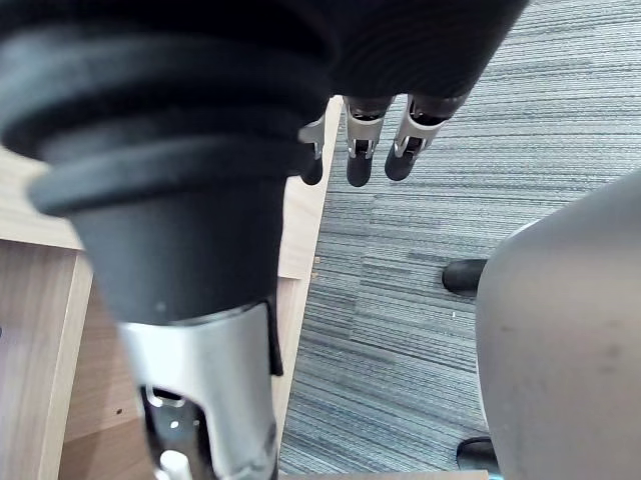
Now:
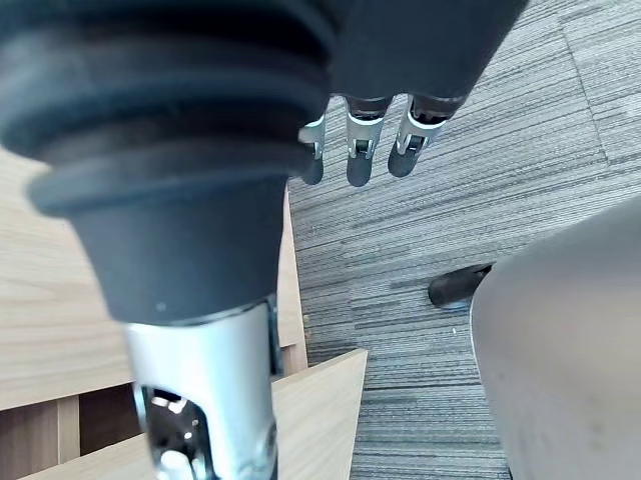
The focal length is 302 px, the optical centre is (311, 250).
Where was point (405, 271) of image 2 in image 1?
[427, 244]
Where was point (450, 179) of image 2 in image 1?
[510, 164]
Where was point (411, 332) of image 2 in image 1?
[411, 303]
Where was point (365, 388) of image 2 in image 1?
[351, 339]
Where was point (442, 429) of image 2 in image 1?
[409, 395]
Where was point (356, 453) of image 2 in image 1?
[325, 390]
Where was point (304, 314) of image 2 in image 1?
[317, 255]
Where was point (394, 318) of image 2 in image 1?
[400, 285]
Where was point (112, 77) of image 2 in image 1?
on the gripper
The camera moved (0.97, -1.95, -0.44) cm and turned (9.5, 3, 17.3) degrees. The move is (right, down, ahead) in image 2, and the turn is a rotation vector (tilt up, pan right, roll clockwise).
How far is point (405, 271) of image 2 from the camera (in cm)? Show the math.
In image 1: (427, 244)
Lens distortion: small
Corrected for the turn = (427, 244) rotated by (-9.5, -3, -17.3) degrees = (410, 262)
Parallax in y = 262 - 271 = -9 px, too small to triangulate
Depth by eye ≈ 62.6 cm
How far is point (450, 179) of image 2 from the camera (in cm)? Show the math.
In image 1: (510, 164)
Lens distortion: small
Corrected for the turn = (510, 164) rotated by (-9.5, -3, -17.3) degrees = (455, 169)
Parallax in y = 169 - 179 = -10 px
Pixels from centre = 169 - 250 = -81 px
Depth = (focal length · move down - pixels from centre · move ahead) / parallax = (302 · (-1.95) - (-81) · (-0.44)) / (-10) = (-588.9 - 35.64) / (-10) = -624.54 / (-10) = 62.5 cm
